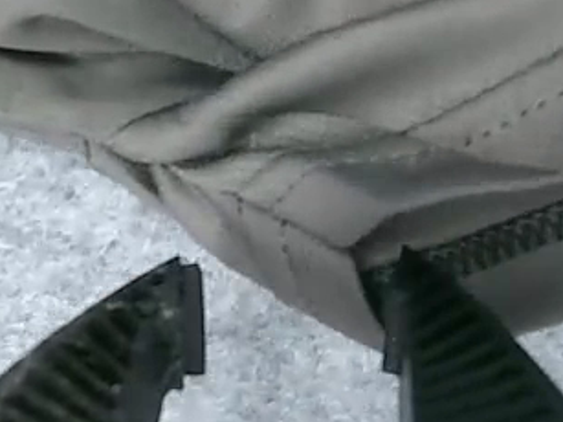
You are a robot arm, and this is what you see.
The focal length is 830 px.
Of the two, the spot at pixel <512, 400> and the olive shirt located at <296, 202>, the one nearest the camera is the spot at pixel <512, 400>.
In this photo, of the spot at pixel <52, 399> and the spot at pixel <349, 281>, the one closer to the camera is the spot at pixel <52, 399>.
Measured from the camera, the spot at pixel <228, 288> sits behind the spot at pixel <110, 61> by 1.1 inches.
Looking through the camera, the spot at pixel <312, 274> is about 5.7 inches away.
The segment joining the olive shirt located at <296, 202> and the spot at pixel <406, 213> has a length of 0.8 inches.
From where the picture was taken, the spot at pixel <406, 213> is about 5.8 inches away.
